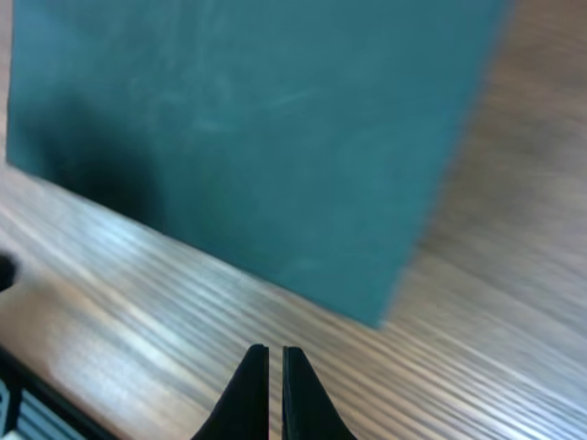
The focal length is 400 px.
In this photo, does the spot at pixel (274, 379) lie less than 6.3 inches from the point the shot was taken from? No
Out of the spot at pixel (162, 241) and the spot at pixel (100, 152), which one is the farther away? The spot at pixel (162, 241)
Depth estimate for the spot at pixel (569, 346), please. Approx. 8.0 inches
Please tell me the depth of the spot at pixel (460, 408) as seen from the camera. Approx. 8.9 inches
